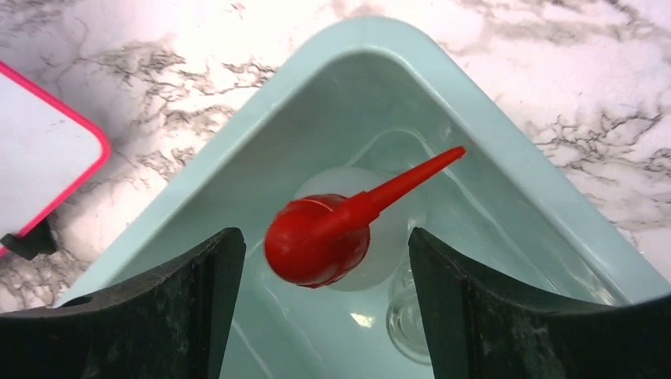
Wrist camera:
the teal bin at 463,89 L/R of the jaws ... right
forward gripper travel left to the teal bin at 463,89 ... 8 millimeters
